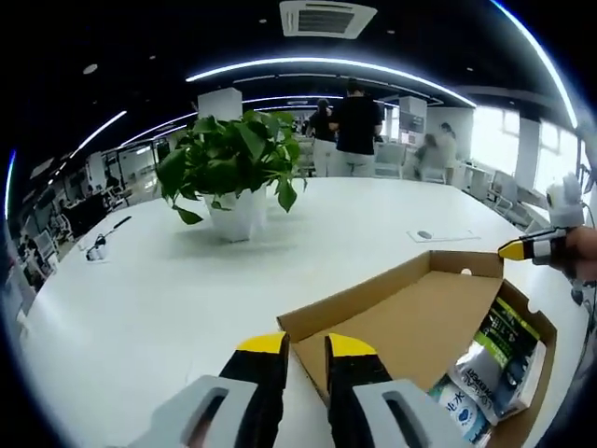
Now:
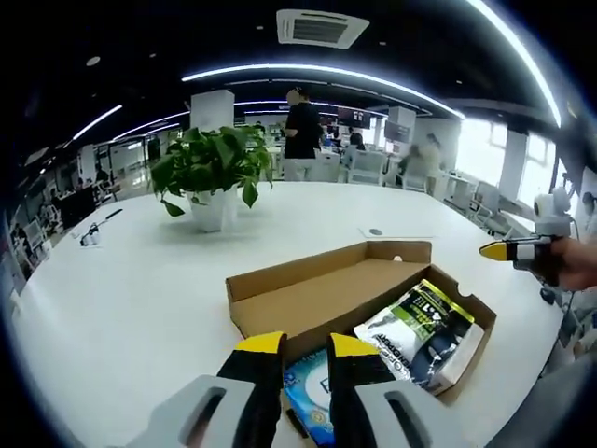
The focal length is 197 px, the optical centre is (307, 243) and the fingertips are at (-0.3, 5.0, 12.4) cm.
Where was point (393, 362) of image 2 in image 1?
[480, 397]
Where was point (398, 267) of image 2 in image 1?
[468, 282]
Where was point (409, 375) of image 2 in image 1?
[492, 407]
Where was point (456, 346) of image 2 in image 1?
[526, 368]
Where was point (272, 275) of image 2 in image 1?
[334, 306]
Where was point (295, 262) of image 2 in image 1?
[360, 287]
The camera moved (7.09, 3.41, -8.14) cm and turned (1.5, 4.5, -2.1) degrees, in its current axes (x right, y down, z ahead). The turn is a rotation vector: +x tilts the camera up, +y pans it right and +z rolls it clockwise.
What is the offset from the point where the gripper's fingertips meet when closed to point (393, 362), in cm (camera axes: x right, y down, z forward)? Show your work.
In image 1: (480, 397)
Lens distortion: too large to triangulate
Depth by eye ≈ 18.4 cm
Right of the camera ≈ 10.0 cm
Down from the camera ≈ 13.9 cm
From the fingertips = (right, down, depth) - fingertips = (10.0, 13.9, 18.4) - (-0.3, 5.0, 12.4) = (10.3, 8.9, 6.0) cm
Would the fingertips close on that exact spot? no
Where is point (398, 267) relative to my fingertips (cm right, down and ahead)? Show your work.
In image 1: (468, 282)
Lens distortion: too large to triangulate
Depth by eye ≈ 30.7 cm
Right of the camera ≈ 15.4 cm
Down from the camera ≈ 4.0 cm
From the fingertips = (right, down, depth) - fingertips = (15.4, 4.0, 30.7) - (-0.3, 5.0, 12.4) = (15.7, -1.0, 18.3) cm
Would the fingertips close on that exact spot? no
